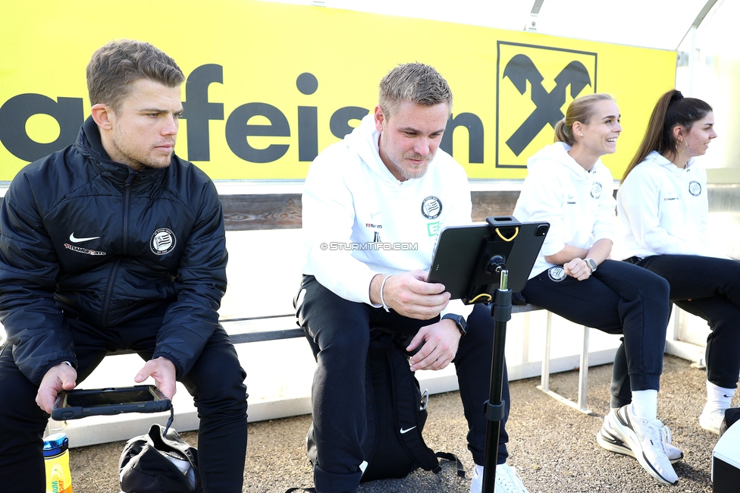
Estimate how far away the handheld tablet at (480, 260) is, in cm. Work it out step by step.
Endpoints: (427, 281), (549, 224)
Physical span ≈ 33.6 cm
Span in pixels = sqrt((549 - 427)^2 + (281 - 224)^2) = 135 px
Focal length ≈ 550 px
Distance from the camera = focal length * physical span / span in pixels = 550 * 33.6 / 135 = 136.9 cm
